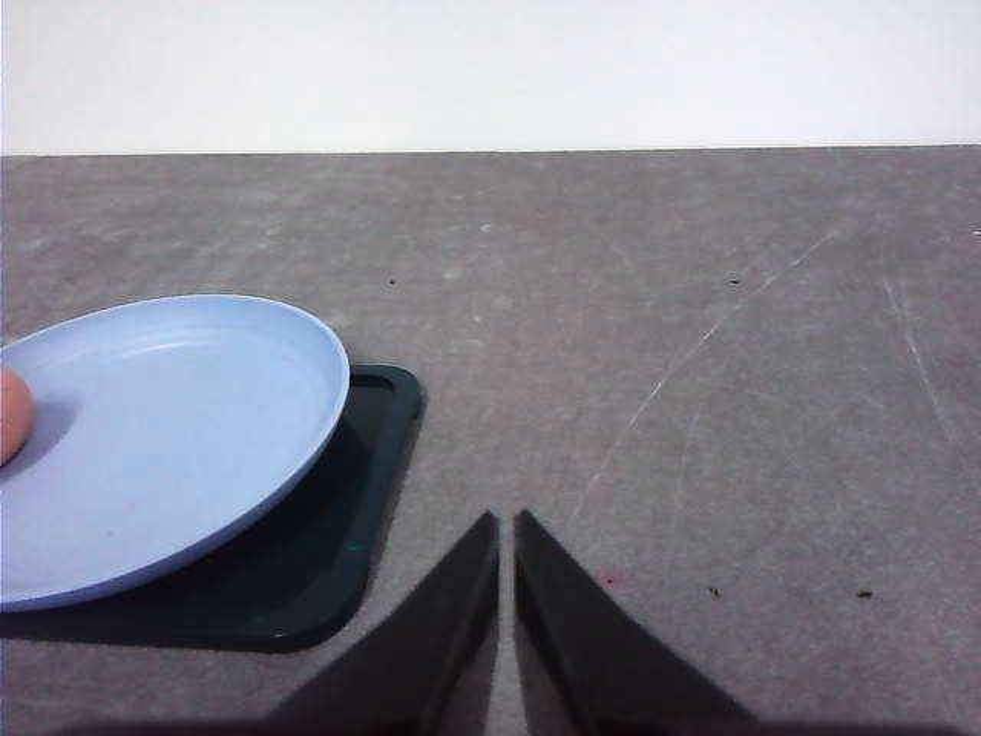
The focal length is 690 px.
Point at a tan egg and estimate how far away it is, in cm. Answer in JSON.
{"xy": [16, 397], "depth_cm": 30.2}
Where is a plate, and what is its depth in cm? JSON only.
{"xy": [186, 410], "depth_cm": 33.4}
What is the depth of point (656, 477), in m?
0.300
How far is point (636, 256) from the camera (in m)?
0.485
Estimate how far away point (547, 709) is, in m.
0.082
